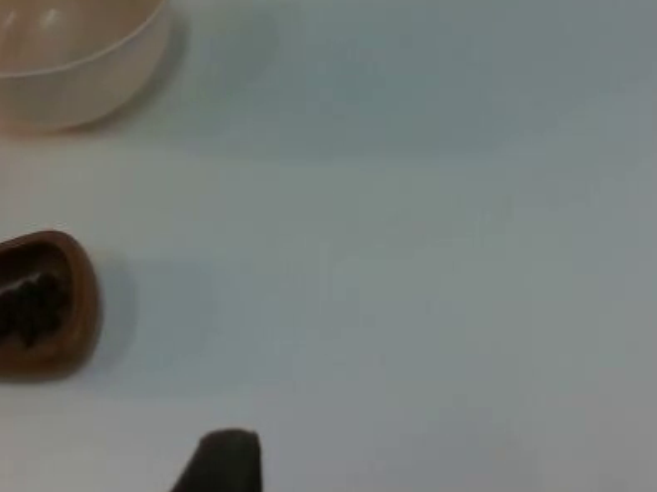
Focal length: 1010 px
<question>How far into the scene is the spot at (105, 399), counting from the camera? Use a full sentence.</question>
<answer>Measured from the camera, the spot at (105, 399) is 17.8 inches away.</answer>
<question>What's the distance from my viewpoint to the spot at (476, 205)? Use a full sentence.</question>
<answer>The distance from the camera to the spot at (476, 205) is 20.2 inches.</answer>
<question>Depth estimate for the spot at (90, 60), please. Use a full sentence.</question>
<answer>The spot at (90, 60) is at a depth of 19.3 inches.</answer>
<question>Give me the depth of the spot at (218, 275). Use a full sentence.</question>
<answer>Relative to the camera, the spot at (218, 275) sits at a depth of 19.4 inches.</answer>
